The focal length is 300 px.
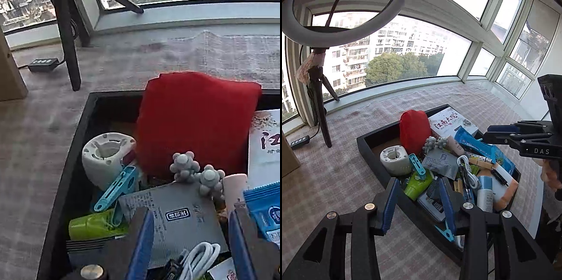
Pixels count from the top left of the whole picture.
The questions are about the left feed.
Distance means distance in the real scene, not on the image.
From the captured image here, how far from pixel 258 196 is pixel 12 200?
291mm

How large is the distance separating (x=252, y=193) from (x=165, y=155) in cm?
8.6

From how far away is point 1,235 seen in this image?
324mm

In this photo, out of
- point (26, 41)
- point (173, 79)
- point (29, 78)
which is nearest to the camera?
point (173, 79)

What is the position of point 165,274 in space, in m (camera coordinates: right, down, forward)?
(0.015, 0.093, 0.190)

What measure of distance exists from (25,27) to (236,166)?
49.8 cm

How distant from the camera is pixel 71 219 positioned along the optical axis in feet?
0.90

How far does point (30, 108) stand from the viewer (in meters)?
0.43

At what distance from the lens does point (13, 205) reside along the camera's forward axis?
1.121ft

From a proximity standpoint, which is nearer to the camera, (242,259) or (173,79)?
(242,259)

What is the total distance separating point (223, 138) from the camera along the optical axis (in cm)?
26.2

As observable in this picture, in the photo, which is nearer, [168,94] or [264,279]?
[264,279]

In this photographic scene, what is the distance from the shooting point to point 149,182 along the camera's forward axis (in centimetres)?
27.8

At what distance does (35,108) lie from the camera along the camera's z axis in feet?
1.41

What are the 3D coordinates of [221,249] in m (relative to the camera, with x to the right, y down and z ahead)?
(0.059, 0.083, 0.206)

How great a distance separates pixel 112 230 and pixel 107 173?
5.2cm

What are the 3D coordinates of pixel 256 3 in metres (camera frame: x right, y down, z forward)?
(0.180, -0.222, 0.414)

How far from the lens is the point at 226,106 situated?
0.852 feet

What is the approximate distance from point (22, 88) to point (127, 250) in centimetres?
41.2

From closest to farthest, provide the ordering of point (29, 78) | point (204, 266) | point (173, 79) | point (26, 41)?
point (204, 266) → point (173, 79) → point (29, 78) → point (26, 41)

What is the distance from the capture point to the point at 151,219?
0.12m

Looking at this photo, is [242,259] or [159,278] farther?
[159,278]

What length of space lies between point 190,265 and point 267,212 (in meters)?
0.07
